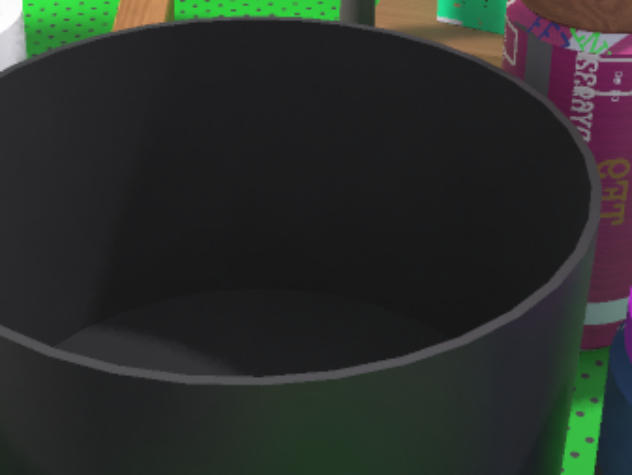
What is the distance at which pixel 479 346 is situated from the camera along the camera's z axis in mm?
368

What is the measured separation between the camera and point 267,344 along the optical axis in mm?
544

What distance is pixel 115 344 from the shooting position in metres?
0.544

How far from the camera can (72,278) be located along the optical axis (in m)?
0.537

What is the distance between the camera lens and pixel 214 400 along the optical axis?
0.353 meters

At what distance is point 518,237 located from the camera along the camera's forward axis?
0.497 m

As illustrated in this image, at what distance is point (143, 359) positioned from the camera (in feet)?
1.760

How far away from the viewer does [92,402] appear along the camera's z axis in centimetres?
36.1
